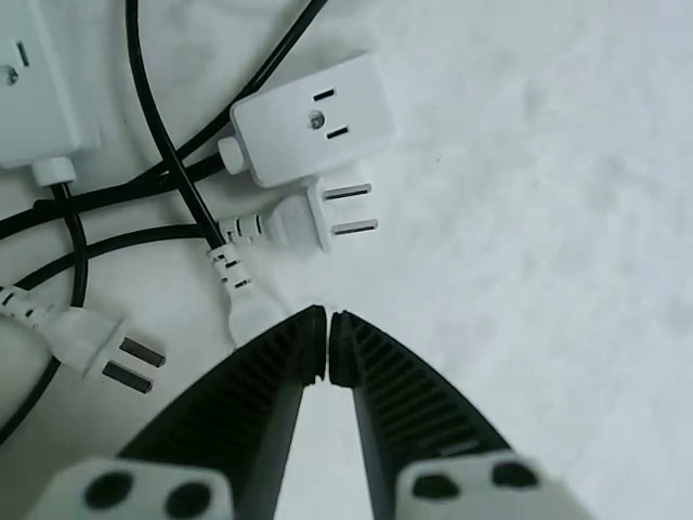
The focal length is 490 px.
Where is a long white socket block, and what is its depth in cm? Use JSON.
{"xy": [310, 130], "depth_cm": 15.0}
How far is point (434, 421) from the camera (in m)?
0.09
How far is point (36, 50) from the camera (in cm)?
14.0
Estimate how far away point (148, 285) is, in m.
0.17
